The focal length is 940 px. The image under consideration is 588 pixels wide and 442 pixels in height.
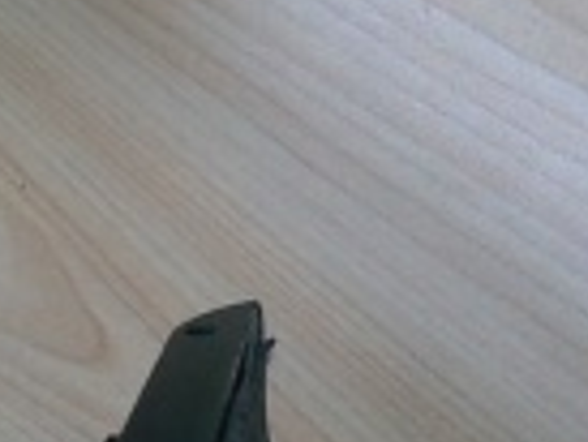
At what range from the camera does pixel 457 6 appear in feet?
0.66

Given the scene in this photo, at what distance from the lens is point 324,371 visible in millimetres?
180

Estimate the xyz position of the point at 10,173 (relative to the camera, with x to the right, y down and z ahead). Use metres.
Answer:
(-0.057, -0.009, 0.195)

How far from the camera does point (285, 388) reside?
0.18 m

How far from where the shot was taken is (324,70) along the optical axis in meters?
0.20

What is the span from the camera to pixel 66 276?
18.8cm

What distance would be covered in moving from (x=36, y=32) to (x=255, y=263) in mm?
68

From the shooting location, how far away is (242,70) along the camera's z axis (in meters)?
0.20

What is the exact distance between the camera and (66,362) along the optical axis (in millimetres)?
183

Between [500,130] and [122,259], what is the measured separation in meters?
0.08

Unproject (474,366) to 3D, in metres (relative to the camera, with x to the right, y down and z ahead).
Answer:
(0.035, 0.029, 0.179)

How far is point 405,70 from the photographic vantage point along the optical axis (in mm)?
197

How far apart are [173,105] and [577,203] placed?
0.279 ft

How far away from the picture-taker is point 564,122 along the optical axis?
19.2 cm

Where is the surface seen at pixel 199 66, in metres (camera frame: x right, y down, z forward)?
(-0.019, -0.032, 0.200)

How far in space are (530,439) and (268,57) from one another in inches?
3.72
